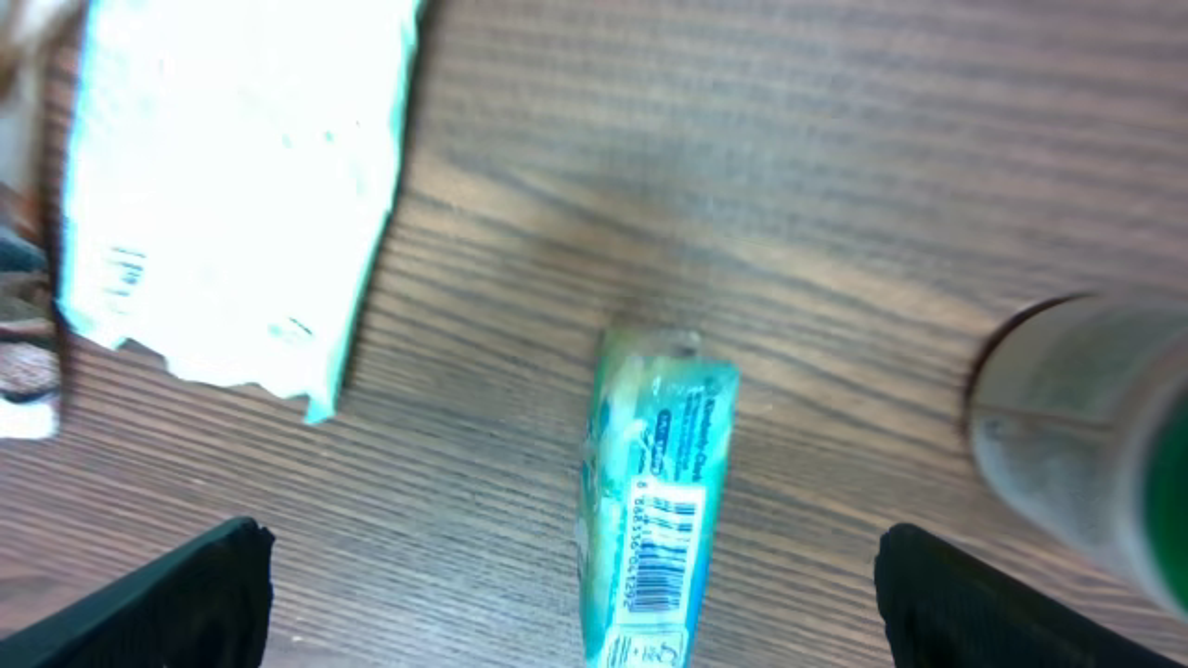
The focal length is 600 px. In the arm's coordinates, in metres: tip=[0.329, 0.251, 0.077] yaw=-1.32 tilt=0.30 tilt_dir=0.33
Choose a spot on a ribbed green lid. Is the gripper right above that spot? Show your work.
Ribbed green lid: at (1170, 462)
Where the gripper would land: (592, 474)
Offset right in the image: about 0.104 m
Offset up in the image: about 0.010 m
Image right, in the arm's axes = (cos(yaw), sin(yaw)) = (cos(-1.32), sin(-1.32)) = (0.248, -0.969)
Image up, in the arm's axes = (-sin(yaw), cos(yaw)) = (0.969, 0.248)
Move = offset right * image right + offset up * image up = 0.104 * (0.248, -0.969) + 0.010 * (0.969, 0.248) = (0.035, -0.098) m
New position = tip + move = (0.329, 0.251) + (0.035, -0.098) = (0.364, 0.153) m
Length of the move = sqrt(0.035^2 + (-0.098)^2) = 0.104 m
Lined up (within 0.02 m)? 0.104 >= 0.02, so no
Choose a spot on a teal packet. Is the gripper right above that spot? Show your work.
Teal packet: at (661, 401)
Where the gripper would land: (592, 474)
Offset right in the image: about 0.014 m
Offset up in the image: about 0.017 m
Image right, in the arm's axes = (cos(yaw), sin(yaw)) = (cos(-1.32), sin(-1.32)) = (0.248, -0.969)
Image up, in the arm's axes = (-sin(yaw), cos(yaw)) = (0.969, 0.248)
Move = offset right * image right + offset up * image up = 0.014 * (0.248, -0.969) + 0.017 * (0.969, 0.248) = (0.020, -0.009) m
New position = tip + move = (0.329, 0.251) + (0.020, -0.009) = (0.349, 0.242) m
Length of the move = sqrt(0.020^2 + (-0.009)^2) = 0.022 m
Lined up (within 0.02 m)? 0.022 >= 0.02, so no
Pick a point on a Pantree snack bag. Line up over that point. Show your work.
Pantree snack bag: at (236, 138)
Where the gripper would land: (592, 474)
Offset right in the image: about -0.090 m
Offset up in the image: about 0.075 m
Image right, in the arm's axes = (cos(yaw), sin(yaw)) = (cos(-1.32), sin(-1.32)) = (0.248, -0.969)
Image up, in the arm's axes = (-sin(yaw), cos(yaw)) = (0.969, 0.248)
Move = offset right * image right + offset up * image up = -0.090 * (0.248, -0.969) + 0.075 * (0.969, 0.248) = (0.050, 0.106) m
New position = tip + move = (0.329, 0.251) + (0.050, 0.106) = (0.379, 0.357) m
Length of the move = sqrt(0.050^2 + 0.106^2) = 0.117 m
Already lined up (within 0.02 m)? 0.117 >= 0.02, so no
